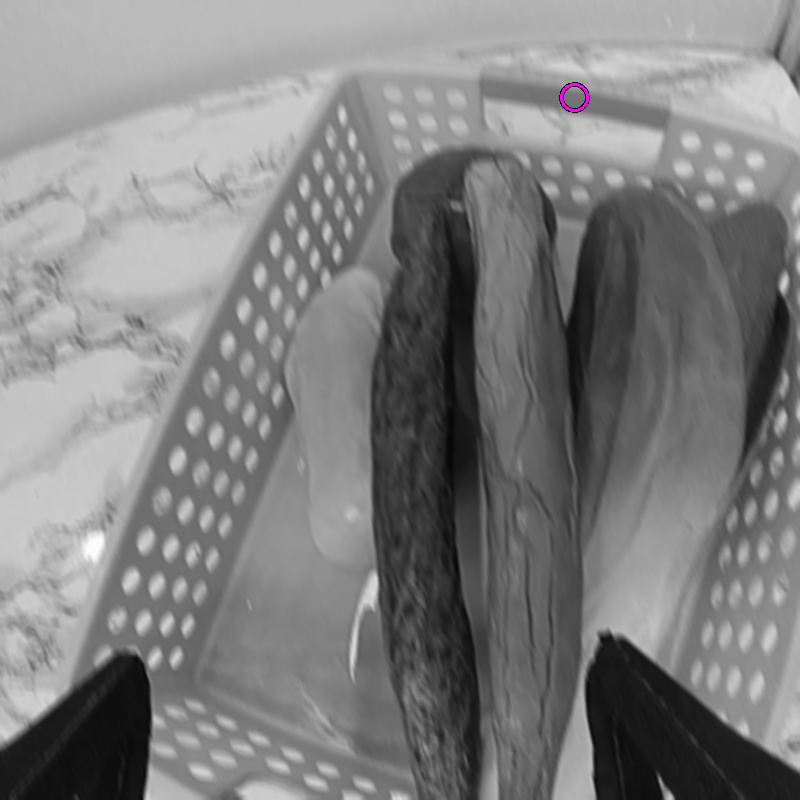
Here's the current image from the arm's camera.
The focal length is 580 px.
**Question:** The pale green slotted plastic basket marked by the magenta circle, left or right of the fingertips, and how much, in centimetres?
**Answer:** 8.8 centimetres to the right

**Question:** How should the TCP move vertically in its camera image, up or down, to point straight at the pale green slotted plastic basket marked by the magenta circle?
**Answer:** up

